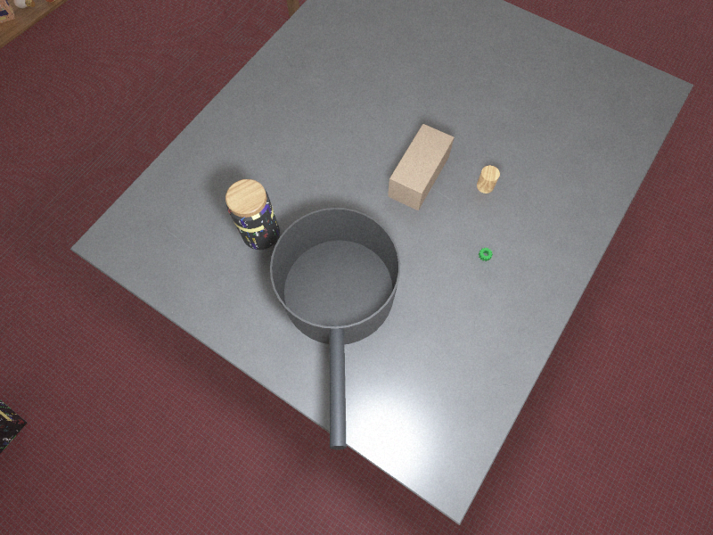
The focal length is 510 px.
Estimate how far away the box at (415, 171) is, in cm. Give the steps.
Physical size ≈ 14.7 cm
Edges: (399, 202), (439, 131)
Size in pixels = sqrt((439 - 399)^2 + (202 - 131)^2) = 81 px
Distance from the camera = focal length * physical size / size in pixels = 510 * 14.7 / 81 = 92.6 cm
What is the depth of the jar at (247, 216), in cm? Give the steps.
Physical size ≈ 6.5 cm
Edges: (234, 223), (271, 205)
Size in pixels = sqrt((271 - 234)^2 + (223 - 205)^2) = 41 px
Distance from the camera = focal length * physical size / size in pixels = 510 * 6.5 / 41 = 80.9 cm
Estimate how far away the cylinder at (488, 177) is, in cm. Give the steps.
Physical size ≈ 4.9 cm
Edges: (482, 192), (493, 167)
Size in pixels = sqrt((493 - 482)^2 + (192 - 167)^2) = 27 px
Distance from the camera = focal length * physical size / size in pixels = 510 * 4.9 / 27 = 92.6 cm
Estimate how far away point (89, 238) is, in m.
0.935
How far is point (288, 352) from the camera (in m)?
0.851
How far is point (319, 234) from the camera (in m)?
0.890
